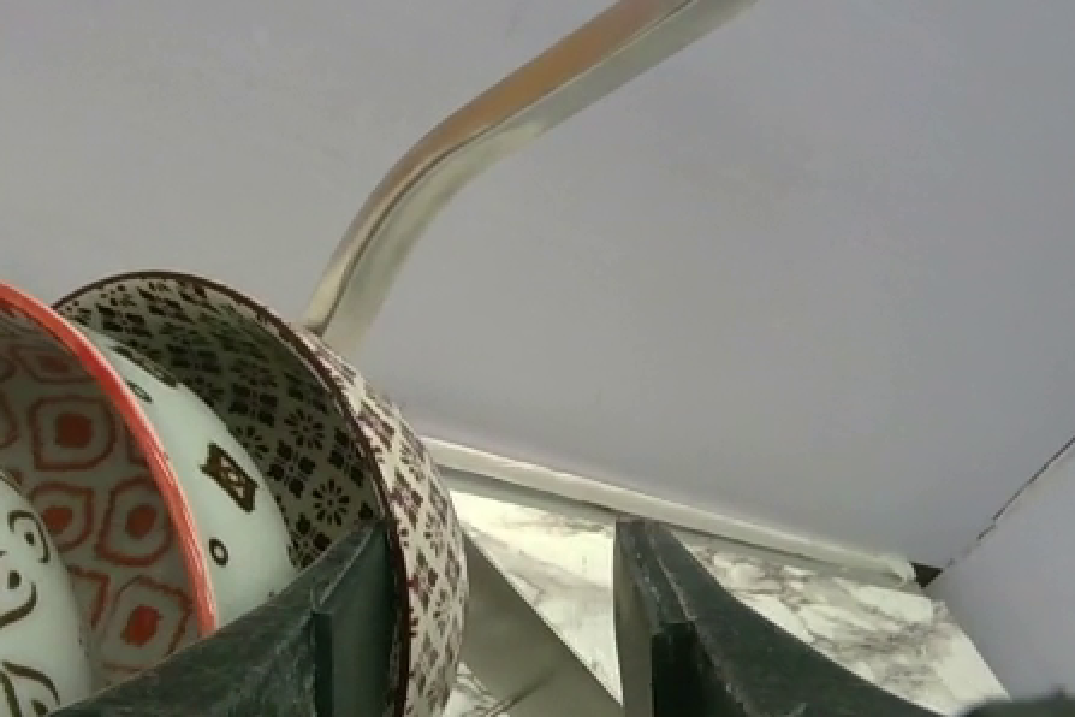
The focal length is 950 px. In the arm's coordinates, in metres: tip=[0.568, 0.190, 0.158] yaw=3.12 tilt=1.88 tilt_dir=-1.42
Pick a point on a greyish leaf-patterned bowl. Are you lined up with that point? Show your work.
Greyish leaf-patterned bowl: at (342, 463)
Going straight down, the gripper lands at: (465, 595)
Gap right in the picture ≈ -0.027 m
Gap up in the picture ≈ 0.003 m
Picture right, in the arm's axes = (cos(yaw), sin(yaw)) = (cos(3.12), sin(3.12)) = (-1.000, 0.022)
Picture up, in the arm's axes = (-sin(yaw), cos(yaw)) = (-0.022, -1.000)
Move = gap right * picture right + gap up * picture up = -0.027 * (-1.000, 0.022) + 0.003 * (-0.022, -1.000) = (0.027, -0.004) m
Target = tip + move = (0.568, 0.190) + (0.027, -0.004) = (0.595, 0.186) m
Length of the move = sqrt(0.027^2 + (-0.004)^2) = 0.027 m
Lined up (within 0.02 m)? 0.027 >= 0.02, so no
